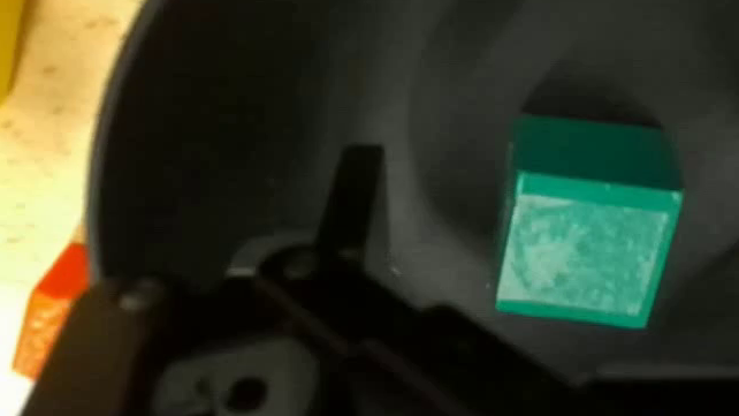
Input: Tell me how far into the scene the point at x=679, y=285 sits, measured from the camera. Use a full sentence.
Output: The point at x=679, y=285 appears at a camera distance of 0.189 m.
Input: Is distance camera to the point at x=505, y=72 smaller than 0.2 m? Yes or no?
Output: Yes.
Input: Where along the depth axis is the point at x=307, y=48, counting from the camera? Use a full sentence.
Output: The z-distance from the camera to the point at x=307, y=48 is 0.156 m.
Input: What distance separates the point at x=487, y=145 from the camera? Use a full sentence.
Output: The point at x=487, y=145 lies at roughly 0.179 m from the camera.
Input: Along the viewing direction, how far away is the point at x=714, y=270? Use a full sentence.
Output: The picture puts the point at x=714, y=270 at a depth of 0.185 m.
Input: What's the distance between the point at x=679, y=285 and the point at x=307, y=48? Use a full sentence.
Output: In the real scene, the point at x=679, y=285 and the point at x=307, y=48 are separated by 0.100 m, point to point.
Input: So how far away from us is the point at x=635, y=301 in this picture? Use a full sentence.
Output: The point at x=635, y=301 has a depth from the camera of 0.161 m.
